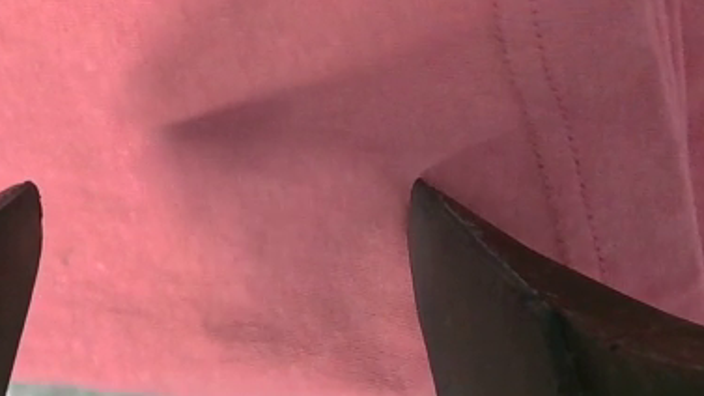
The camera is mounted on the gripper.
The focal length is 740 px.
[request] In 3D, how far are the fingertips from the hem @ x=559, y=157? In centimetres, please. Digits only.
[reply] 6
